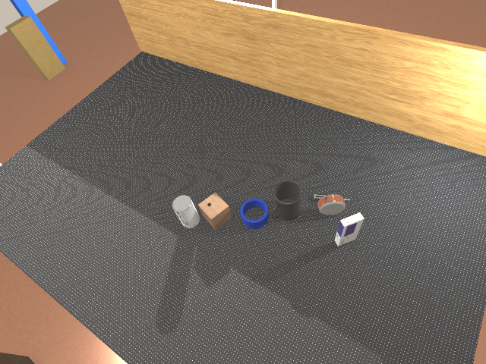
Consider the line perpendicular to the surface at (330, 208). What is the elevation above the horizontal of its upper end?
0 deg.
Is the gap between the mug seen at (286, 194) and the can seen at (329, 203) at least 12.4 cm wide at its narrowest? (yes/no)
No.
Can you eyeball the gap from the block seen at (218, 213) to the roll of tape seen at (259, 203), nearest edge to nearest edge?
3.4 cm.
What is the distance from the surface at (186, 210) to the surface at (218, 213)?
10.5 cm.
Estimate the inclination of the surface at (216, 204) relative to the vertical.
90 deg.
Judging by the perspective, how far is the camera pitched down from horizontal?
55 deg.
